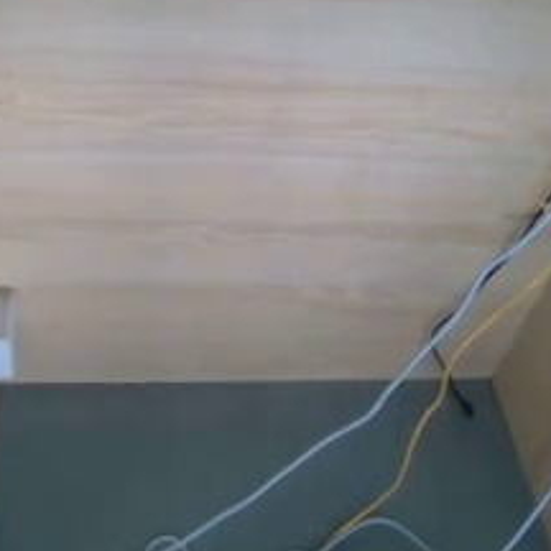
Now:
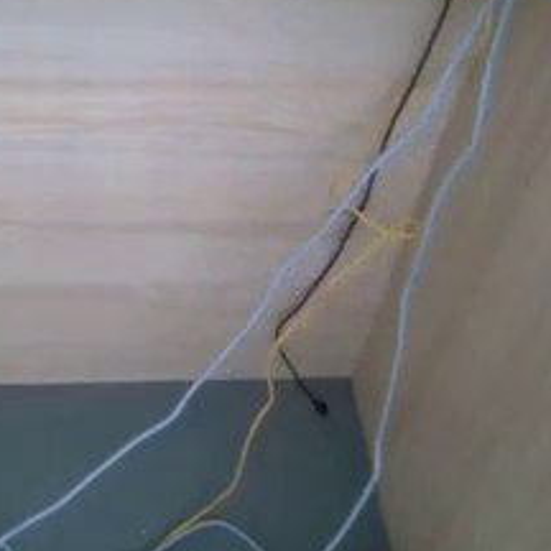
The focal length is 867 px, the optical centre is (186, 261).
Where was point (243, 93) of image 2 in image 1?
[450, 98]
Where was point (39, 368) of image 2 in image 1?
[191, 368]
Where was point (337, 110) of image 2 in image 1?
[537, 116]
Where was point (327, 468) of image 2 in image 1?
[481, 466]
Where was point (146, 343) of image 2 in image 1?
[300, 343]
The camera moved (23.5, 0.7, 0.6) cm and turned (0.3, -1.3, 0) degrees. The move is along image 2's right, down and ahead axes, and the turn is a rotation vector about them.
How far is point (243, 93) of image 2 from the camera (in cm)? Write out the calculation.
In image 1: (450, 98)
Lens distortion: small
Without the rotation = (450, 98) rotated by (-0.3, 1.3, 0) degrees = (471, 102)
Shift in x = 471 - 243 = 228 px
Pixels from centre = 471 - 186 = 285 px
Depth = (focal length * move right - pixels from centre * move ahead) / shift = (867 * 23.5 - 285 * 0.6) / 228 = (20374.5 - 171) / 228 = 20203.5 / 228 = 88.6 cm
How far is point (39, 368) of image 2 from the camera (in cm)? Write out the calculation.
In image 1: (191, 368)
Lens distortion: small
Without the rotation = (191, 368) rotated by (-0.3, 1.3, 0) degrees = (211, 373)
Shift in x = 211 - 39 = 172 px
Pixels from centre = 211 - 186 = 25 px
Depth = (focal length * move right - pixels from centre * move ahead) / shift = (867 * 23.5 - 25 * 0.6) / 172 = (20374.5 - 15) / 172 = 20359.5 / 172 = 118.4 cm
